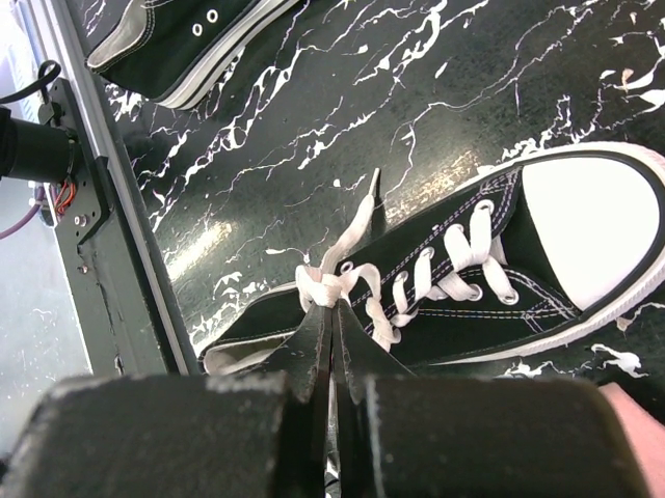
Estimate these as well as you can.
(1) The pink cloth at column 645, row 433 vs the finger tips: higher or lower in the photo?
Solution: lower
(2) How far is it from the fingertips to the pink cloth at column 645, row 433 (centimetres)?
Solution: 14.4 cm
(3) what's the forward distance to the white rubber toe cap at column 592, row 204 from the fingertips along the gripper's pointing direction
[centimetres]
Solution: 4.0 cm
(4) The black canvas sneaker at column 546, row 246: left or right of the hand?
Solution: right
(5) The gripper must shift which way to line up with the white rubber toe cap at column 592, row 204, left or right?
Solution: right
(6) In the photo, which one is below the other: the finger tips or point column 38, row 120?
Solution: the finger tips
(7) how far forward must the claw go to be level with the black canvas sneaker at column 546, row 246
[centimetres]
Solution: 3.3 cm
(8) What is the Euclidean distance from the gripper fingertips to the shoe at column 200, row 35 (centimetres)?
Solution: 26.2 cm
